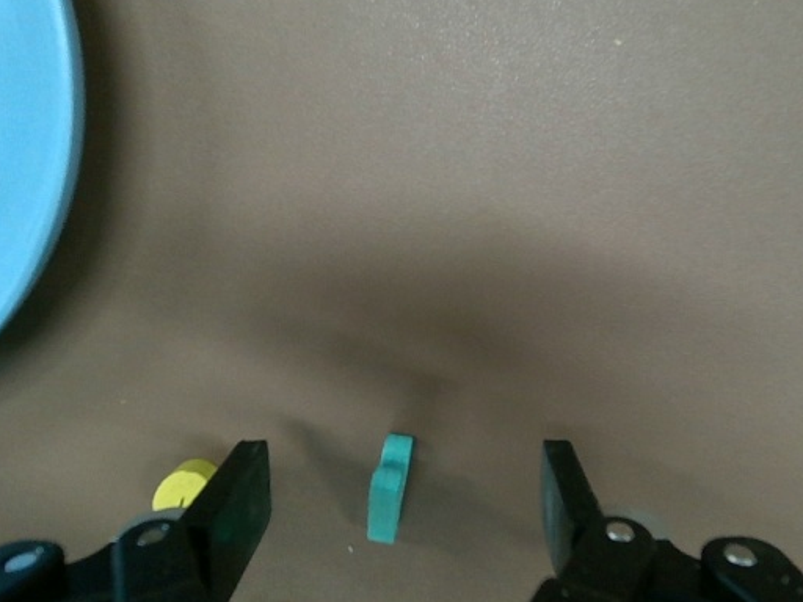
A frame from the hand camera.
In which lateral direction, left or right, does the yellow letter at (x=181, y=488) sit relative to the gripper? Easy: left.
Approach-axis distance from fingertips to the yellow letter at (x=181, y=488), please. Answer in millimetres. Approx. 15 mm.
